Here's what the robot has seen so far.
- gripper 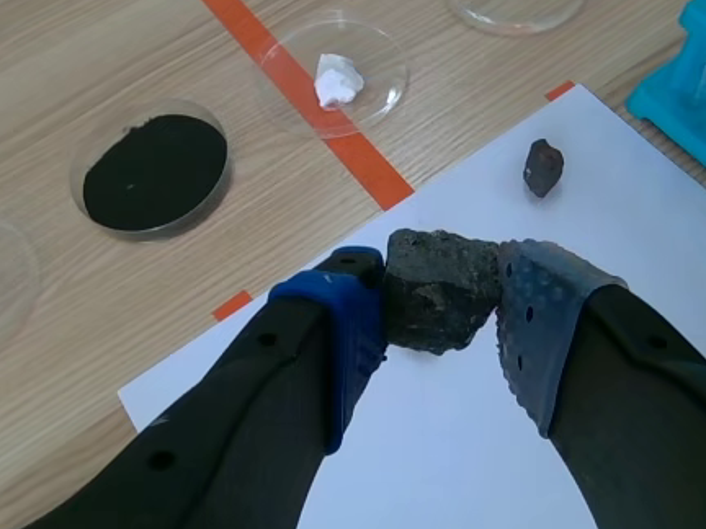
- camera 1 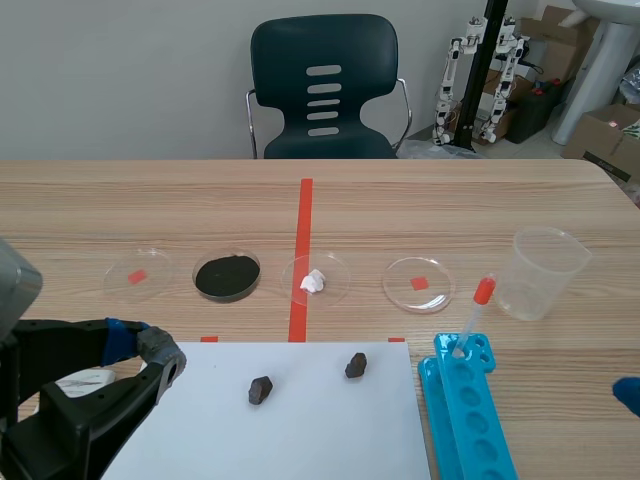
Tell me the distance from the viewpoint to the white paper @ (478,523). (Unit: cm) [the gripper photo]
Roughly 26.4cm from the viewpoint.
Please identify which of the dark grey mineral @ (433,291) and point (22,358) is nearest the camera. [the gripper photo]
The closer one is the dark grey mineral @ (433,291).
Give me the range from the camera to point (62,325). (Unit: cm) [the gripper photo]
About 33.1cm from the camera.
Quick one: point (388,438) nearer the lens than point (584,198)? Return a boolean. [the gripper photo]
true
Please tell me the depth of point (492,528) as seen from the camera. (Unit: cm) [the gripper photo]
26.2cm from the camera.
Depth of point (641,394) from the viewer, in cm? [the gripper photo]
About 9.3cm from the camera.
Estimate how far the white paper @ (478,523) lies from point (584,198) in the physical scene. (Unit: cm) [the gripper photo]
About 17.0cm, straight-line.
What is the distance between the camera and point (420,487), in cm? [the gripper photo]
Roughly 27.3cm.
